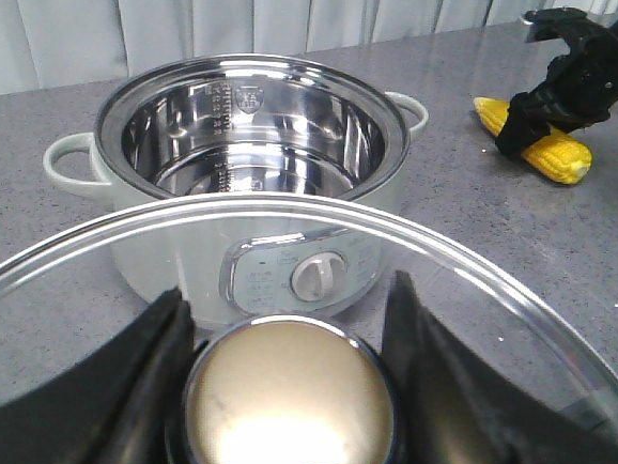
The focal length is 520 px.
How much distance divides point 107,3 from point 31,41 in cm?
10.4

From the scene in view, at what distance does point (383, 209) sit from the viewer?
365mm

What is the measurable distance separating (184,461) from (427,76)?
31.23 inches

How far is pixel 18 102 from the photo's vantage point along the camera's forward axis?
655mm

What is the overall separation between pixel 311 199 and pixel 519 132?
1.527 ft

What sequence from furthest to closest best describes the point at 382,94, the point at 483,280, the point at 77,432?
the point at 382,94 > the point at 483,280 > the point at 77,432

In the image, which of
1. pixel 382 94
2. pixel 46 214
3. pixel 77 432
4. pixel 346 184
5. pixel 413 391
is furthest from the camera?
pixel 46 214

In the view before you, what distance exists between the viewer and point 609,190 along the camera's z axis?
59.8 cm

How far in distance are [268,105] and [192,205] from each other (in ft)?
1.084

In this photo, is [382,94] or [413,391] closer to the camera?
[413,391]

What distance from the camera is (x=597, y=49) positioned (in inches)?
19.46

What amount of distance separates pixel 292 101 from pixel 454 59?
0.481m

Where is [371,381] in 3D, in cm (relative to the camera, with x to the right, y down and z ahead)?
(1.2, 2.8, 9.9)

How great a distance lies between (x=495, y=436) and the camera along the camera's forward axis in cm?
7.2

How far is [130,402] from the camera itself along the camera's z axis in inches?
3.20

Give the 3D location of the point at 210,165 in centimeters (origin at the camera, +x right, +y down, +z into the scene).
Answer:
(-9.4, -6.4, 49.7)

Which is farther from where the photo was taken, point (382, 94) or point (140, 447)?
point (382, 94)

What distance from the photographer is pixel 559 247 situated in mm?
517

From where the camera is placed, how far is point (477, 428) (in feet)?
0.250

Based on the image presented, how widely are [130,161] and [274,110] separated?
0.167m

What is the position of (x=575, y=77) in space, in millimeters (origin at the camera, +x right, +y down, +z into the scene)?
(262, -152, 520)

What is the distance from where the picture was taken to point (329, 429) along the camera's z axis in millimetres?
91

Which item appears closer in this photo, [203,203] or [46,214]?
[203,203]
